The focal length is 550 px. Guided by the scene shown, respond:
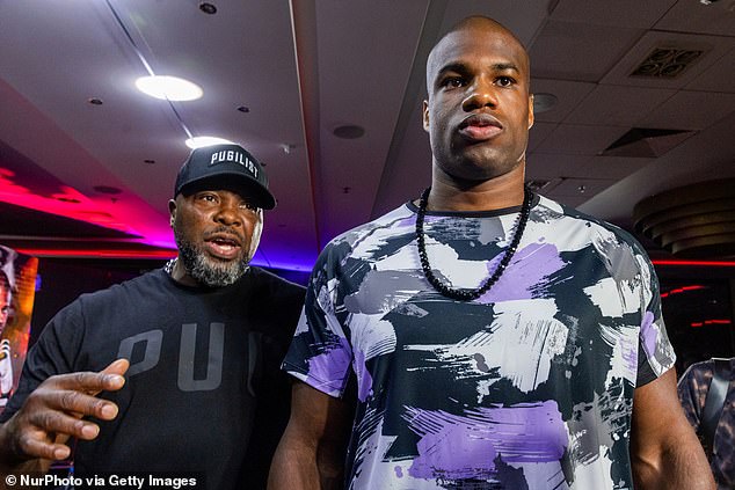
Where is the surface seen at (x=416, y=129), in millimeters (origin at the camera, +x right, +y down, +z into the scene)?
(460, -1083, 5160)

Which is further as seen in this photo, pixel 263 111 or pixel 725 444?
pixel 263 111

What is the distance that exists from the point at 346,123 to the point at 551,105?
5.69 feet

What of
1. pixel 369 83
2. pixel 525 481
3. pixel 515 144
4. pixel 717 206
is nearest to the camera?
pixel 525 481

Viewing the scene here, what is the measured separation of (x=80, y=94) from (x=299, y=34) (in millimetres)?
1824

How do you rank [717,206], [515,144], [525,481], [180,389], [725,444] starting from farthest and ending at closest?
1. [717,206]
2. [725,444]
3. [180,389]
4. [515,144]
5. [525,481]

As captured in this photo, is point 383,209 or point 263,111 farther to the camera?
point 383,209

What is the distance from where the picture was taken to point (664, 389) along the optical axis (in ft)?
3.16

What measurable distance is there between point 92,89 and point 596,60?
12.1 ft

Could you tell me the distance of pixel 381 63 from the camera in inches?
153

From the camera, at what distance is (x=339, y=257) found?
110 cm

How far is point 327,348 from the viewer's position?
3.43 ft

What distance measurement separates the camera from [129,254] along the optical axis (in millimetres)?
10945

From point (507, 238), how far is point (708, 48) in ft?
11.1

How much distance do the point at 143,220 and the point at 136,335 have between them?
7.85 metres

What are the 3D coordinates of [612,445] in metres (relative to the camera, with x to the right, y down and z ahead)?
(0.40, 0.33, 0.90)

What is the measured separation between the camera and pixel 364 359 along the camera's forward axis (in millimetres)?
981

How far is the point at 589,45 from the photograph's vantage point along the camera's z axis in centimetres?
354

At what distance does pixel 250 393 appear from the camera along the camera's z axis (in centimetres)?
133

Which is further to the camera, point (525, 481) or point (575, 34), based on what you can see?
point (575, 34)

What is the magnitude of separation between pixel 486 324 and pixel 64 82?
422cm

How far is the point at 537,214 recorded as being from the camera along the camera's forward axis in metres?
1.09

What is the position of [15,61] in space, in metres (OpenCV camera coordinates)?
(-2.43, -1.26, 3.81)
